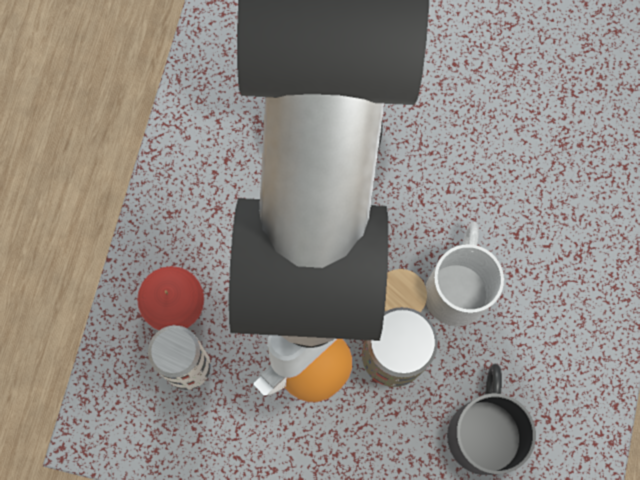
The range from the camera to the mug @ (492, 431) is 114 cm.
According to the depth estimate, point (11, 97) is 214 cm from the camera.
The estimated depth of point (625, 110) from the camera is 125 cm.
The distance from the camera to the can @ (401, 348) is 106 cm.
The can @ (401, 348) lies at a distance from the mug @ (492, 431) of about 17 cm.
